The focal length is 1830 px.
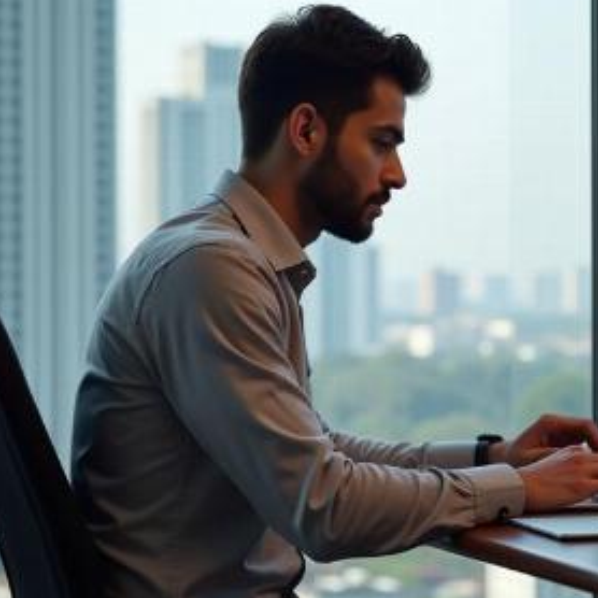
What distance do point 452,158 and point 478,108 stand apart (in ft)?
0.32

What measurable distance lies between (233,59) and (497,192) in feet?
1.70

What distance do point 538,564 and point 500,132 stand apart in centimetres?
143

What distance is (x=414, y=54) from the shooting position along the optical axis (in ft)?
7.15

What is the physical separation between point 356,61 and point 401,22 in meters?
0.97

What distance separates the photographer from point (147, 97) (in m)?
2.94

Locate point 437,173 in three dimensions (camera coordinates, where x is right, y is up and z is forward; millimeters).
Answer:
(236, 215, 3113)

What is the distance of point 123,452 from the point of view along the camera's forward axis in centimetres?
192

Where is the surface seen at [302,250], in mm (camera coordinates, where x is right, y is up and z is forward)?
(4, 56, 2112)

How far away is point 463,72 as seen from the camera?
311 centimetres

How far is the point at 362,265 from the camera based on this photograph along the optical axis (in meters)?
3.08

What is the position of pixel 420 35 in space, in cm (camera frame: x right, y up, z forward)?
(21, 45, 309)

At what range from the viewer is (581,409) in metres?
3.20

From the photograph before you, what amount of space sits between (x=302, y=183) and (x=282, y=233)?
0.06m

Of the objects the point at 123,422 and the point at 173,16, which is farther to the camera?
the point at 173,16

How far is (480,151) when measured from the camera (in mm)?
3136

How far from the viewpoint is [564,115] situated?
3212 mm

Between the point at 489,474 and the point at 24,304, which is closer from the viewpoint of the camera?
the point at 489,474

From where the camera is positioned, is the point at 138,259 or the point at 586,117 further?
the point at 586,117

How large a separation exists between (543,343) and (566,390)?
103 millimetres

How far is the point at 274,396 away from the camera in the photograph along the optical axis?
1840 mm
